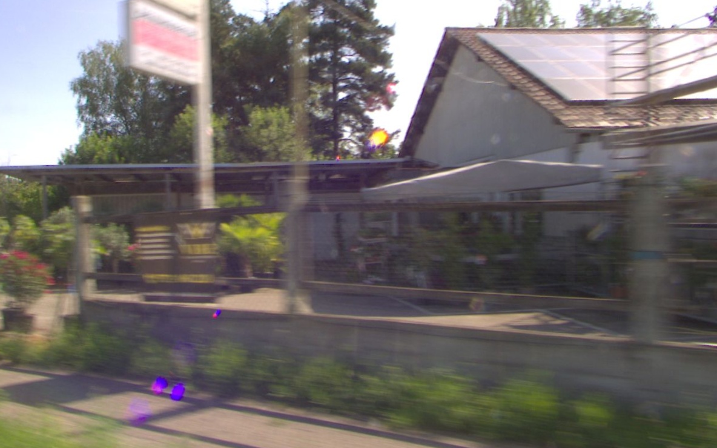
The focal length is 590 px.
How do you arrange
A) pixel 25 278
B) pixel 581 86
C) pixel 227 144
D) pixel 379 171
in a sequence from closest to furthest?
pixel 25 278 → pixel 581 86 → pixel 379 171 → pixel 227 144

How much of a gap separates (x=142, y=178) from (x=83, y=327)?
13912mm

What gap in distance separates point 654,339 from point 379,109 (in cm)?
3071

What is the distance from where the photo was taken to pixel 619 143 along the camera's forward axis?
12.7m

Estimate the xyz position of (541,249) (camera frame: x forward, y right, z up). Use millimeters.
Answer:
(14330, 4096, -570)

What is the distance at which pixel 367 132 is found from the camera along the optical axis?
36.1 meters

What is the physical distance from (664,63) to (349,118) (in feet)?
123

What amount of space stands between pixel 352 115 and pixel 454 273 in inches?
899

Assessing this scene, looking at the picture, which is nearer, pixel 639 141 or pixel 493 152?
pixel 639 141

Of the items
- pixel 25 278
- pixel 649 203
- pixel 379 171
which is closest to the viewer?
pixel 649 203

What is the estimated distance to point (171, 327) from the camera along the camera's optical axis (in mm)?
6607

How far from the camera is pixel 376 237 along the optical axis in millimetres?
14276

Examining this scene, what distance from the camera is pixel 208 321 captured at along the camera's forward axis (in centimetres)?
639

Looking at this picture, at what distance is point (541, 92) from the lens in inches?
659

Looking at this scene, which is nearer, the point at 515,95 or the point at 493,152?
the point at 515,95

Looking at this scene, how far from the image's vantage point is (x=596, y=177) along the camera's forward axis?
12802mm

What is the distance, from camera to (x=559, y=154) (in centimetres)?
1653

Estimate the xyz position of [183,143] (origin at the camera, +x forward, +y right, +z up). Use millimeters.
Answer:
(27499, -8350, 3721)

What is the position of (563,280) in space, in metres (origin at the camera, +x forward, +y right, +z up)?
(15.61, 4.99, -1.35)

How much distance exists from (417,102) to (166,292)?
20.2 meters

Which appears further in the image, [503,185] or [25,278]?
[503,185]

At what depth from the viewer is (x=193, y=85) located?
6.71 meters

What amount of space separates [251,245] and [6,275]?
699 cm
